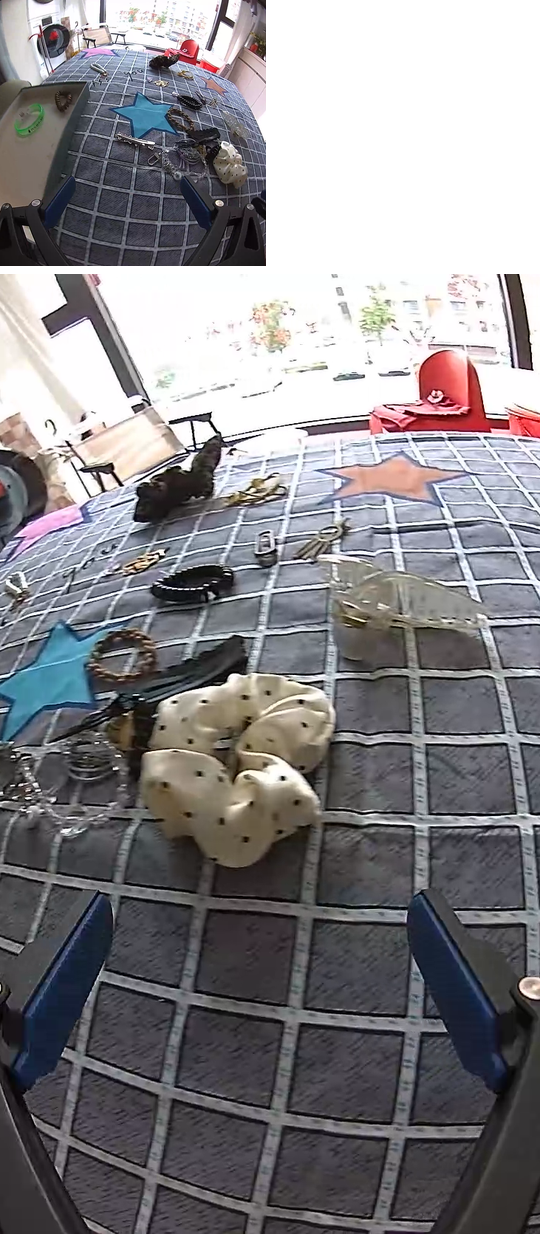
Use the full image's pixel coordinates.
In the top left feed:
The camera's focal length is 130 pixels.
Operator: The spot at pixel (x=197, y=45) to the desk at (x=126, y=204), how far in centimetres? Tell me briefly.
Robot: About 185.9 cm, straight-line.
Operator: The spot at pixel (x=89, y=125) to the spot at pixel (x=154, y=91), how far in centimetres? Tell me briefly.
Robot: About 17.3 cm, straight-line.
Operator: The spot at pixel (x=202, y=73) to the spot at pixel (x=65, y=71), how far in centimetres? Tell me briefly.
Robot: About 52.7 cm, straight-line.
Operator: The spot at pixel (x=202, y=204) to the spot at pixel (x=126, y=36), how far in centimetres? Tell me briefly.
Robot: About 227.4 cm, straight-line.
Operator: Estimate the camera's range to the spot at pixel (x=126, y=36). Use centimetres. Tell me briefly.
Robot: Roughly 164.1 cm from the viewpoint.
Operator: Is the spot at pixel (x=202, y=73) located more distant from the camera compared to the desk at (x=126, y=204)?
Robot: yes
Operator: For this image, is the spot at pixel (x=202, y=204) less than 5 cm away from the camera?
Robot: no
